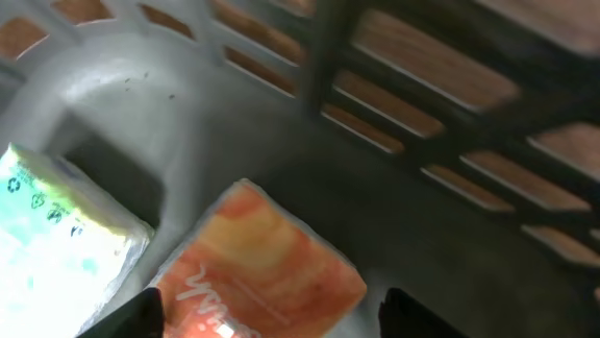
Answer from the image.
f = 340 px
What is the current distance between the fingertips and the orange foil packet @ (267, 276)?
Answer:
9 mm
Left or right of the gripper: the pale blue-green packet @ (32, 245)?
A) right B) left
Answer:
B)
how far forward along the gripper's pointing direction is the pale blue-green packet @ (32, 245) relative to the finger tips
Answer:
14 mm
